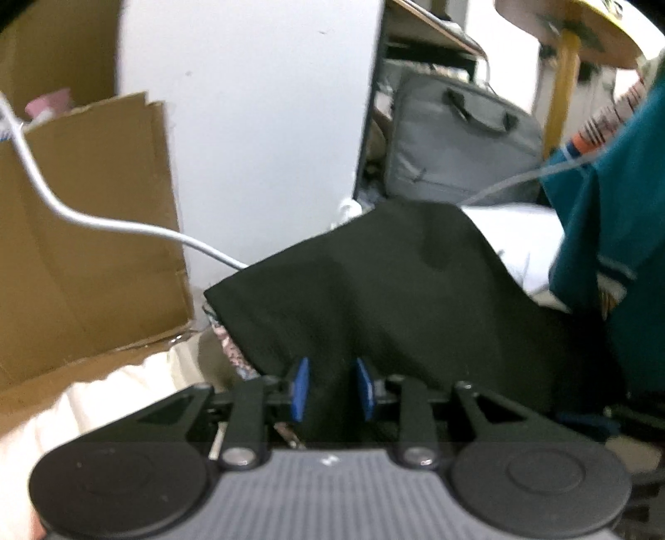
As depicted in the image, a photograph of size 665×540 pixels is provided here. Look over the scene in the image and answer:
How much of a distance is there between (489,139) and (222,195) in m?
0.580

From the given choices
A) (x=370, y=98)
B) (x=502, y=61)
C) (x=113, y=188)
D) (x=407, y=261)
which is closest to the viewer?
(x=113, y=188)

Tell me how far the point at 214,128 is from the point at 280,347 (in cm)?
17.8

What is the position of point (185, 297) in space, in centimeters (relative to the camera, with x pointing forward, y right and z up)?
(27.3, -13.7, -0.5)

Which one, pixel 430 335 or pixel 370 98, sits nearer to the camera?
pixel 430 335

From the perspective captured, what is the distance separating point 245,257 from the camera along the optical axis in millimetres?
295

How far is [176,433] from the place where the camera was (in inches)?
2.57

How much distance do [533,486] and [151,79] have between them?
27.8cm

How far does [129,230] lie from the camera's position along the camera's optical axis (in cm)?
17.7

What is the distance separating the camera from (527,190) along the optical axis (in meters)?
0.584

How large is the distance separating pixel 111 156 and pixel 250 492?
21.5 centimetres

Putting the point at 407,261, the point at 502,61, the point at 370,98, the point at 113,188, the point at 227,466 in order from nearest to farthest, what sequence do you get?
1. the point at 227,466
2. the point at 113,188
3. the point at 407,261
4. the point at 370,98
5. the point at 502,61

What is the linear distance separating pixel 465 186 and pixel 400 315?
1.740 feet

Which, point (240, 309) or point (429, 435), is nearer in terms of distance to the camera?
point (429, 435)

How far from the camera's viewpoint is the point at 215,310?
0.601 feet

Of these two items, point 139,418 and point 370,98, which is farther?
point 370,98

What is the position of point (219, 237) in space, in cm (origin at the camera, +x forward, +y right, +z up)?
(26.4, -10.0, 5.0)

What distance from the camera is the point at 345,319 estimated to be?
175 millimetres

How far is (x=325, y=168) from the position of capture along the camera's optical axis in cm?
30.1

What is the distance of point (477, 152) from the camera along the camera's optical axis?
551 millimetres

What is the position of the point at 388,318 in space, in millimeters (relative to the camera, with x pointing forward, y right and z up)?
(177, 35, -16)

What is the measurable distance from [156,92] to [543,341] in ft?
1.152

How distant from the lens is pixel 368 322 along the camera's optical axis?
172 millimetres
